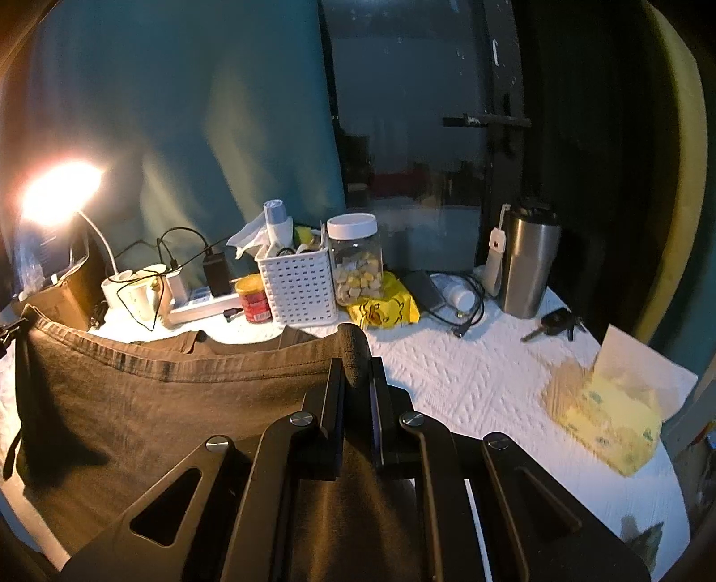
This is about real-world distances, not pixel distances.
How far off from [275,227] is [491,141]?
15.72 inches

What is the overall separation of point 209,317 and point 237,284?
3.74 inches

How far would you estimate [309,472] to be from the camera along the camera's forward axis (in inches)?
2.53

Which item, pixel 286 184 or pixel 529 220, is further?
pixel 286 184

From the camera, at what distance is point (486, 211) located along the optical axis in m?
0.476

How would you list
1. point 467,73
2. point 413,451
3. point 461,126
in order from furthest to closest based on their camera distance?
1. point 461,126
2. point 467,73
3. point 413,451

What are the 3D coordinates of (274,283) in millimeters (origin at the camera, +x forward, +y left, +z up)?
(362, 108, 12)

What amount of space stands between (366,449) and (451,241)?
0.529m

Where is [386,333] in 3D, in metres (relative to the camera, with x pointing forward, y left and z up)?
(0.369, -0.043, -0.055)

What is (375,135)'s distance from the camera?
17.37 inches

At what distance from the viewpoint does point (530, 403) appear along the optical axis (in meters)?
0.237

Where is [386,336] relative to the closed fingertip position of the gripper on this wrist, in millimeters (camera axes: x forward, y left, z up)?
(235, -41, -22)

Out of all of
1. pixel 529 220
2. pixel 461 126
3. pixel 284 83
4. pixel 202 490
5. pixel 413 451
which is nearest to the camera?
pixel 202 490

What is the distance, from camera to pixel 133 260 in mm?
457

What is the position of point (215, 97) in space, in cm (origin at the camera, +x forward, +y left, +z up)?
(26.9, 18.8, 26.2)

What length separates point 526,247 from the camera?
0.310 metres

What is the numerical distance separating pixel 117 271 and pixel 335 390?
0.643 metres

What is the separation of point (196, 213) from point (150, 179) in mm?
112

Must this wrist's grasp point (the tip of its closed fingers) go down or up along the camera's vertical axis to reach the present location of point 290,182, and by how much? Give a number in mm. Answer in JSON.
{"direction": "up", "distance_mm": 190}

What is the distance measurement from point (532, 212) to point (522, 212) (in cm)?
1.4

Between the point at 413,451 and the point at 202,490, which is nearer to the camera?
the point at 202,490

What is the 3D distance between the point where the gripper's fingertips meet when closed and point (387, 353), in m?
0.215

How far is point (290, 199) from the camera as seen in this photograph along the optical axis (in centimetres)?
37.6

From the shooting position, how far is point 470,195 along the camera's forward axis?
502mm

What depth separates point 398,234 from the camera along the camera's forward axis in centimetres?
56.3

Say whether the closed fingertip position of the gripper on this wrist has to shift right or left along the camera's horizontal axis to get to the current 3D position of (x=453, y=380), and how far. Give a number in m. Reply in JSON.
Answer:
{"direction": "right", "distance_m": 0.109}

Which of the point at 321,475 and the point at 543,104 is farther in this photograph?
the point at 543,104
